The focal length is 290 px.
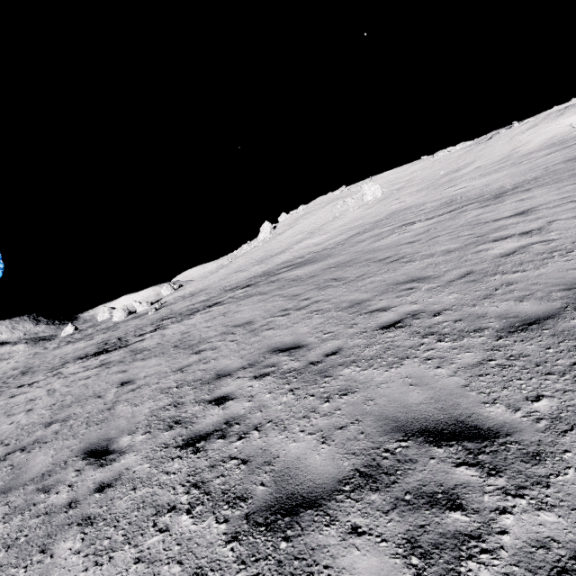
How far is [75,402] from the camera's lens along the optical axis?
8.83 metres

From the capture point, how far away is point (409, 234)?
15.4 metres

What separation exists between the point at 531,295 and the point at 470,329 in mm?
1401

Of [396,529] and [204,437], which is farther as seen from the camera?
[204,437]

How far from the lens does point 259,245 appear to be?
52750 millimetres

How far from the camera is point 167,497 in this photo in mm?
3473

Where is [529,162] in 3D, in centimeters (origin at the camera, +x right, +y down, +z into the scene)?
(1838, -955, 2191)

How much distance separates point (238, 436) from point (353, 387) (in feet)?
5.94

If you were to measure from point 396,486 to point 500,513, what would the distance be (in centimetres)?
76

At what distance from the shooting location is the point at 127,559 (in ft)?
9.31

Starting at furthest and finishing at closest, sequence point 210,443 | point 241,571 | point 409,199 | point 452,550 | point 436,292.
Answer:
1. point 409,199
2. point 436,292
3. point 210,443
4. point 241,571
5. point 452,550

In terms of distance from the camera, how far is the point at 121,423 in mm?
6074

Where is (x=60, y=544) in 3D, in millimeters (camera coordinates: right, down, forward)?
(-2643, 2988, 3350)

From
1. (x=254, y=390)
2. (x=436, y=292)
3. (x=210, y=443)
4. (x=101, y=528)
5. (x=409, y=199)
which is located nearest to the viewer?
(x=101, y=528)

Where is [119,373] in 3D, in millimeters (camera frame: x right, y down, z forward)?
(-6097, 3073, 10406)

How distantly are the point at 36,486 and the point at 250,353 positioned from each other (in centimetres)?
445

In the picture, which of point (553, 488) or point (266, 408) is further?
point (266, 408)

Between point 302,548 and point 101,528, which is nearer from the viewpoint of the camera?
point 302,548

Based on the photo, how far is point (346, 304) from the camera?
8289 mm

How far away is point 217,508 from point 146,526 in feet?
2.81

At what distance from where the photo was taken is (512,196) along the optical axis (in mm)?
14250

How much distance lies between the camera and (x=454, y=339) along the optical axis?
450 cm

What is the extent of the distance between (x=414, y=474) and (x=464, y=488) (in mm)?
401
